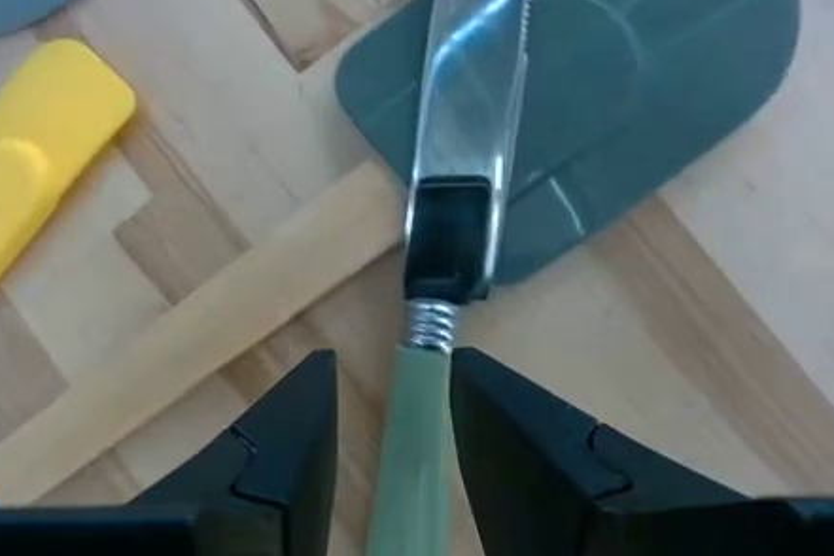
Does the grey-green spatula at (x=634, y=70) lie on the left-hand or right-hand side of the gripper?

Right.

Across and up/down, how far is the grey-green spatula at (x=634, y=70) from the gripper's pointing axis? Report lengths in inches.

1.8 in to the right, then 2.0 in up.

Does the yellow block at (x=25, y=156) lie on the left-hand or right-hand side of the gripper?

Left.

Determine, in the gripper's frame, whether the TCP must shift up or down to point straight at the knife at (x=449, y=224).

Up.

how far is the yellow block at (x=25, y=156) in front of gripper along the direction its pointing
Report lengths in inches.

1.7 in.

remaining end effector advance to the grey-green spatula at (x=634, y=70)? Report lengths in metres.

0.031 m.

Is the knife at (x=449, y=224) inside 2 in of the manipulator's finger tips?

Yes.

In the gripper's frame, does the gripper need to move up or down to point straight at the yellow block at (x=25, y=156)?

Up.

